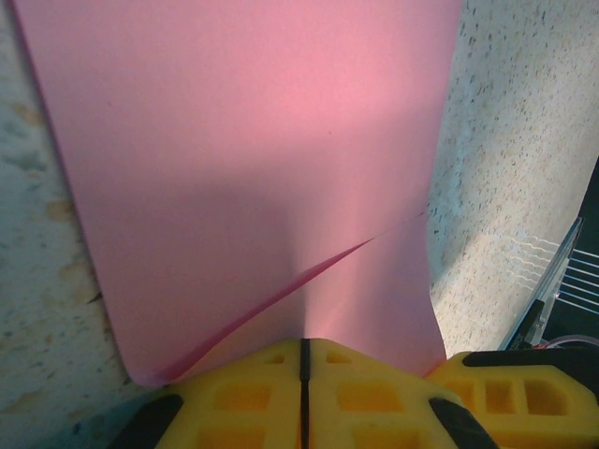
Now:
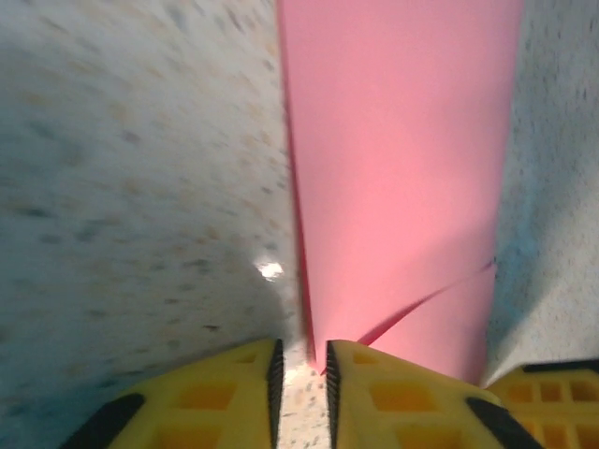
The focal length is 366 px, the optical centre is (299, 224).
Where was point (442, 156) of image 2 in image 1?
[373, 51]
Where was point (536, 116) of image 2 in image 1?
[491, 30]
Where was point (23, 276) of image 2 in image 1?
out of view
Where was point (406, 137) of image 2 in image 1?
[317, 0]
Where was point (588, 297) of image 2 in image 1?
[516, 256]
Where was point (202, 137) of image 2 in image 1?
out of view
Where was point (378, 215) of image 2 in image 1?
[271, 127]
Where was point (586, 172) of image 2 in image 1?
[529, 118]
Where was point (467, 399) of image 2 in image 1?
on the gripper
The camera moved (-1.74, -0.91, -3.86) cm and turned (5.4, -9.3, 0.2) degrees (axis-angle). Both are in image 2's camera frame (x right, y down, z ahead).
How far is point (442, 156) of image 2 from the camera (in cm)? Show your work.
Match in image 1: (373, 51)
Lens distortion: small
Corrected for the turn = (373, 51) rotated by (-5.4, 9.3, -0.2) degrees = (433, 84)
Disparity in y = 84 − 156 = -72 px
Pixels from centre = 84 − 224 = -140 px
Depth = (focal length × move down − pixels from centre × move ahead) / disparity = (366 × (-0.91) − (-140) × (-3.86)) / (-72) = (-333.06 − 540.4) / (-72) = -873.46 / (-72) = 12.1 cm
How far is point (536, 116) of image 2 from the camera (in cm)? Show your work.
Match in image 1: (491, 30)
Lens distortion: small
Corrected for the turn = (491, 30) rotated by (-5.4, 9.3, -0.2) degrees = (562, 54)
Disparity in y = 54 − 116 = -62 px
Pixels from centre = 54 − 224 = -170 px
Depth = (focal length × move down − pixels from centre × move ahead) / disparity = (366 × (-0.91) − (-170) × (-3.86)) / (-62) = (-333.06 − 656.2) / (-62) = -989.26 / (-62) = 16.0 cm
